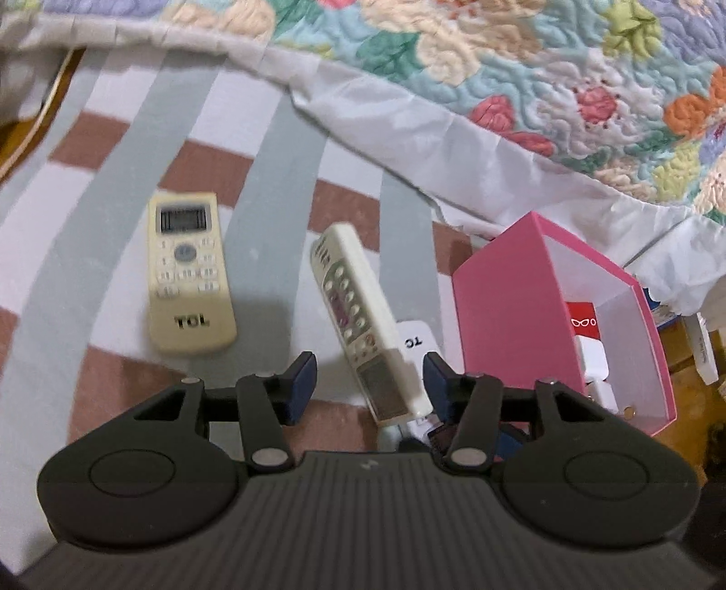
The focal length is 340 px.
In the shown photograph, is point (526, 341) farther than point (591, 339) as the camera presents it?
No

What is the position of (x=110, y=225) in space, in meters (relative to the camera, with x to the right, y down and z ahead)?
(-0.191, -0.041, 0.198)

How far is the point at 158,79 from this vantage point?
24.2 cm

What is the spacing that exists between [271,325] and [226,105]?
0.719ft

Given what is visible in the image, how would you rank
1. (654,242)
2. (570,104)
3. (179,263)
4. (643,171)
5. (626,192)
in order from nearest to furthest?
(179,263), (570,104), (643,171), (626,192), (654,242)

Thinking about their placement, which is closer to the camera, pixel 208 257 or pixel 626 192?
pixel 208 257

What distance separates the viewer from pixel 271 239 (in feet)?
0.852

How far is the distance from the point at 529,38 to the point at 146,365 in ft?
1.287

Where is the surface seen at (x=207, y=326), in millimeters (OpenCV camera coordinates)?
(-97, 28, 189)

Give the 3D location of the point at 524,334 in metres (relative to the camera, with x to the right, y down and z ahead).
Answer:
(0.118, 0.040, 0.232)

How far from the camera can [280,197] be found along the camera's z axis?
0.933 feet

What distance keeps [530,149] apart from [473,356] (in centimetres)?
22.6

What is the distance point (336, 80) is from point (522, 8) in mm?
189

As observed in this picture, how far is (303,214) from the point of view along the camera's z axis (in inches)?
11.29

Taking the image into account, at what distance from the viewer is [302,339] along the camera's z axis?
0.232 meters

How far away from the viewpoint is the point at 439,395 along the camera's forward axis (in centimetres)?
11.3

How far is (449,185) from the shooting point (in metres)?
0.351

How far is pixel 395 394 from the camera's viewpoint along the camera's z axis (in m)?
0.200

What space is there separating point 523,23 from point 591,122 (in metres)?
0.118

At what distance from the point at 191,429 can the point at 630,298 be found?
515mm

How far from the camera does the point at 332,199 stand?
31.1 cm

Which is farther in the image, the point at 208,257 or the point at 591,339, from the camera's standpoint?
the point at 591,339

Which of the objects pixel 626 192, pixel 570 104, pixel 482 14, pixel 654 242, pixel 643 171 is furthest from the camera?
pixel 654 242
